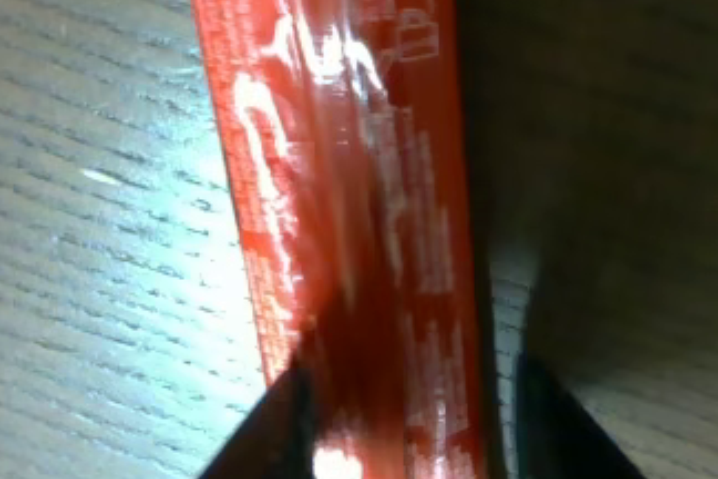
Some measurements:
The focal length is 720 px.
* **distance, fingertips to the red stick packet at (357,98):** 1.8 in
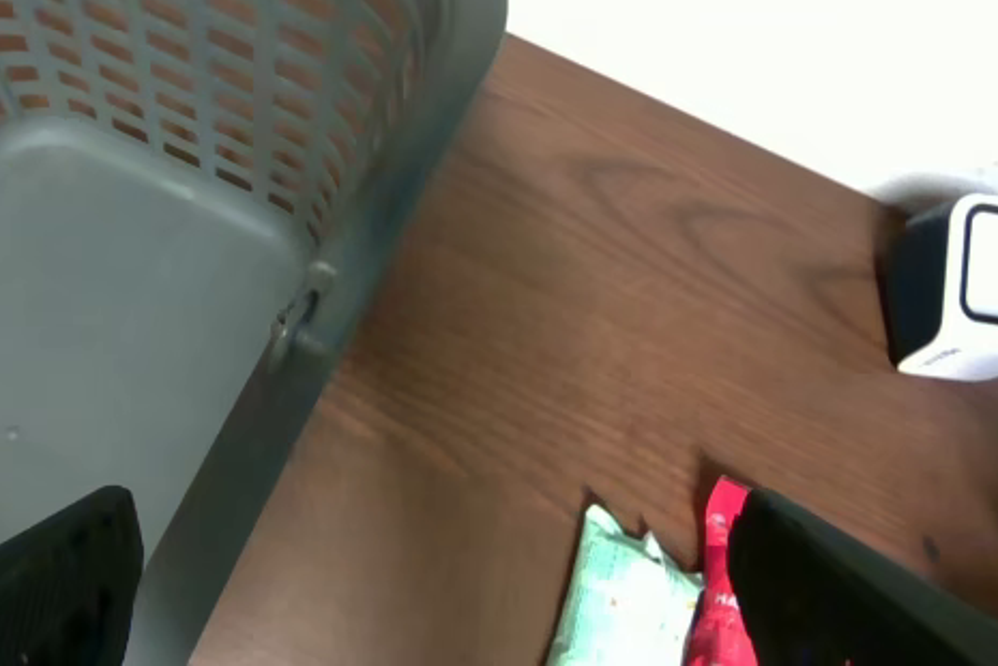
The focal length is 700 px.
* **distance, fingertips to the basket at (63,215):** 17.0 in
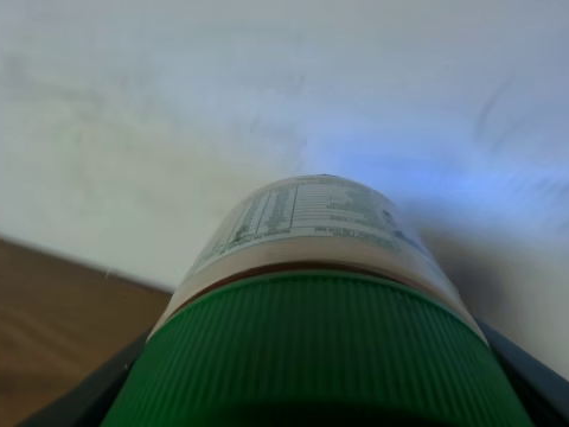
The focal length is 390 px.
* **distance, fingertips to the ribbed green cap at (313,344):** 1.7 in
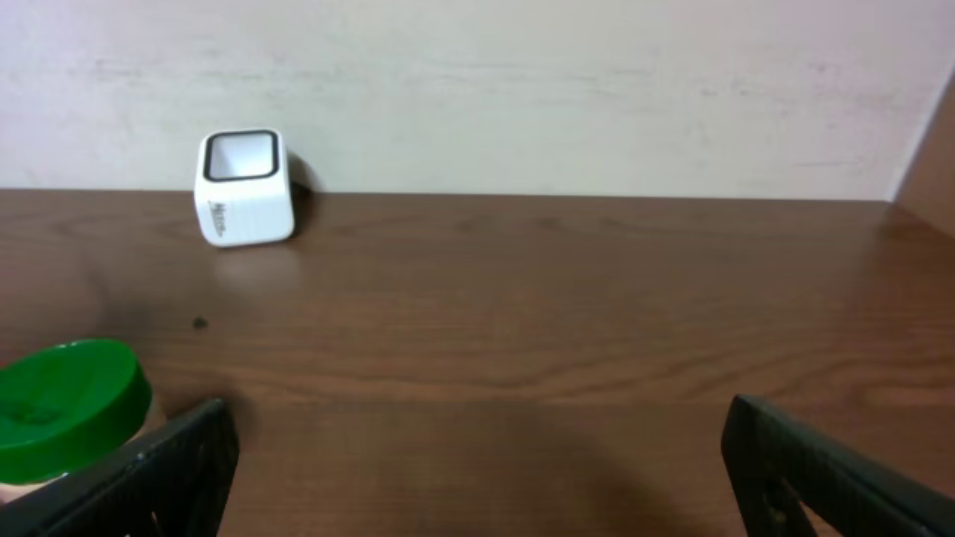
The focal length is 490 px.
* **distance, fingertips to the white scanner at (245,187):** 17.6 in
